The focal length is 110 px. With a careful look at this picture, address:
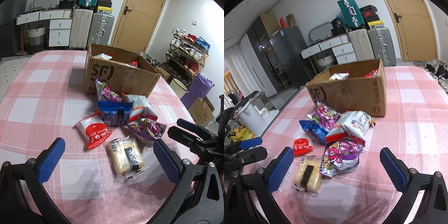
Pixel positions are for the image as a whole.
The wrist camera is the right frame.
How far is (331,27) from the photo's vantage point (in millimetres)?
1968

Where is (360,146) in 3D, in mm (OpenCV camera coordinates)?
(49, 70, 201)

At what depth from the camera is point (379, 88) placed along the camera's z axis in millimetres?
221

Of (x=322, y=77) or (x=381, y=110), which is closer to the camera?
(x=381, y=110)

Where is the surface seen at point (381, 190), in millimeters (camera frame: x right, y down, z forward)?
(83, 140, 140)

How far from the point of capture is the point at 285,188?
195 mm

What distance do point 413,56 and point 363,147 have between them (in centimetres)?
312.9

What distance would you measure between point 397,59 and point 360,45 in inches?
45.99

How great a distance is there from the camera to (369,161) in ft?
0.640

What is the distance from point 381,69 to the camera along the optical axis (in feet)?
0.829

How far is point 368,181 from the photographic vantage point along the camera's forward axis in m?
0.163

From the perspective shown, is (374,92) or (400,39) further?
(400,39)

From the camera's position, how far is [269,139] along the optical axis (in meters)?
0.394

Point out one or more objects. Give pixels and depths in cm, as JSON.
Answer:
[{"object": "white bag", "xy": [354, 125], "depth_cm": 21.1}]

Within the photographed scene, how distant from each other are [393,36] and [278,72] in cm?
339.6

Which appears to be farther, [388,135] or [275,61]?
[275,61]

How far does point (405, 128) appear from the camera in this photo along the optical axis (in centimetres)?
22.1

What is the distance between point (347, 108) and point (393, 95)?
0.587ft
